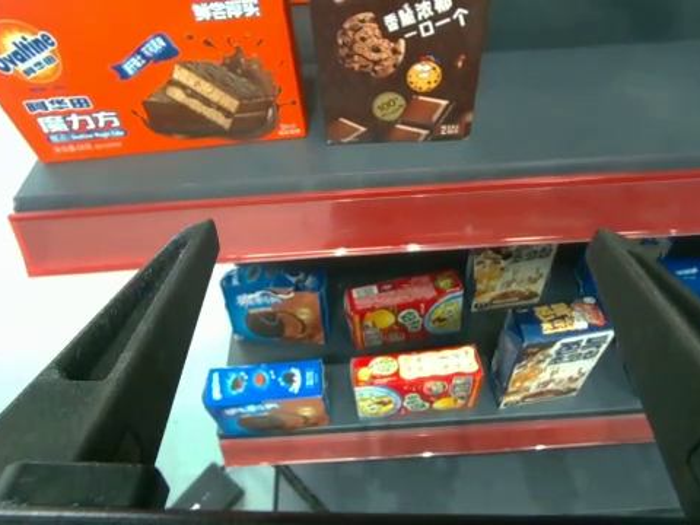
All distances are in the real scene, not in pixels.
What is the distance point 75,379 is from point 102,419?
0.012 meters

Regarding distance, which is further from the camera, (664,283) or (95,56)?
(95,56)

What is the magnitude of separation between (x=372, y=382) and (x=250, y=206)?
308 millimetres

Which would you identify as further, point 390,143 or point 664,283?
point 390,143

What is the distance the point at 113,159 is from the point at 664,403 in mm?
304

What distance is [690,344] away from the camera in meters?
0.086

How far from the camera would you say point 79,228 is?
272mm

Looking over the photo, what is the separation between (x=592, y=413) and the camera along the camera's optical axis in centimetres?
54.5

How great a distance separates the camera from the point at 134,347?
3.40 inches

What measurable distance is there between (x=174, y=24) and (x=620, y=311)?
0.238m

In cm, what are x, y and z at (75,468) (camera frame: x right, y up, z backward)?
(-3.9, -2.9, -6.7)

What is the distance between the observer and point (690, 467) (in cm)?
8.5

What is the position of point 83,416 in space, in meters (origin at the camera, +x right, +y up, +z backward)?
(-0.041, -0.024, -0.074)

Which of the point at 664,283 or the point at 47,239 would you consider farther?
the point at 47,239

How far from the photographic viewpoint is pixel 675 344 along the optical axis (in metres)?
0.089

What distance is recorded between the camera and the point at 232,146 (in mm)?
290

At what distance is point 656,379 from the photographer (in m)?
0.095

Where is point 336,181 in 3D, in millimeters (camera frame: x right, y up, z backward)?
(-8, 47, -279)

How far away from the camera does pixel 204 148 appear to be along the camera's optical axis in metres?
0.291

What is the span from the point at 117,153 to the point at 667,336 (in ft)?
0.985
